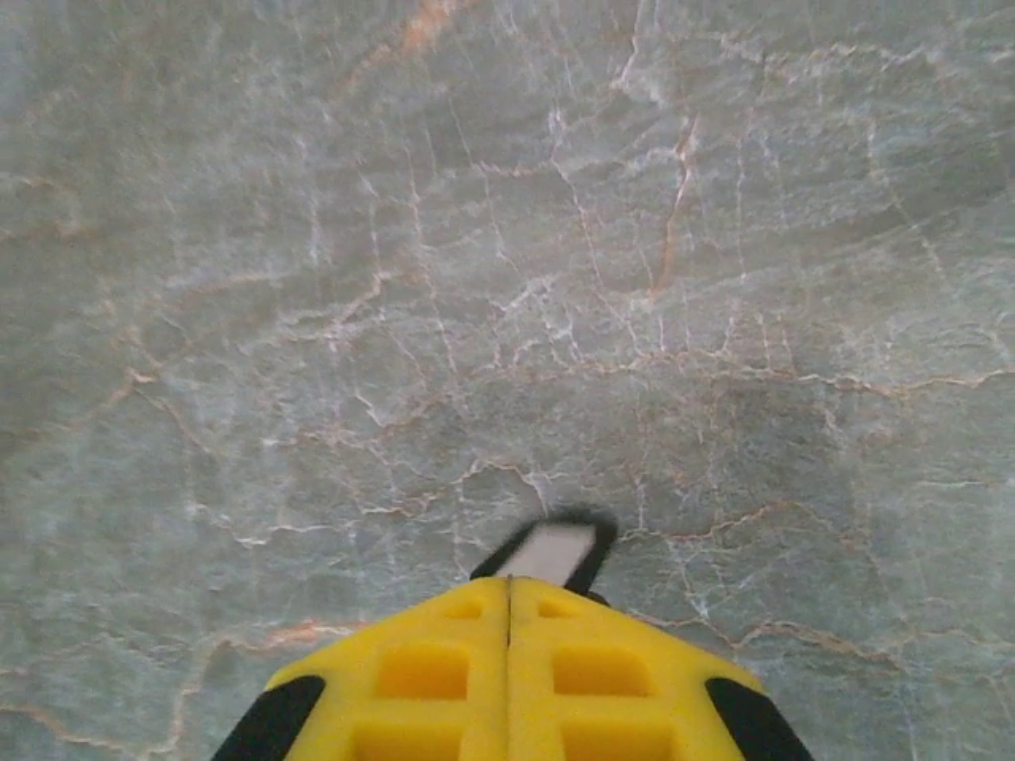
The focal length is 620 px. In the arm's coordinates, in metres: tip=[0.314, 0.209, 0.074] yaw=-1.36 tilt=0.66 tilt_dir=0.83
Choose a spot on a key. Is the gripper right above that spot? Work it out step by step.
Key: pixel (552, 554)
Spot straight below the gripper: (615, 540)
Offset right in the picture ≈ -0.014 m
Offset up in the picture ≈ -0.002 m
Picture right, in the arm's axes = (cos(yaw), sin(yaw)) = (cos(-1.36), sin(-1.36)) = (0.209, -0.978)
Picture up, in the arm's axes = (-sin(yaw), cos(yaw)) = (0.978, 0.209)
Move = offset right * picture right + offset up * picture up = -0.014 * (0.209, -0.978) + (-0.002) * (0.978, 0.209) = (-0.005, 0.013) m
Goal = tip + move = (0.314, 0.209) + (-0.005, 0.013) = (0.309, 0.222) m
Distance to move = sqrt((-0.005)^2 + 0.013^2) = 0.014 m
Lined up (within 0.02 m)? 0.014 < 0.02, so yes
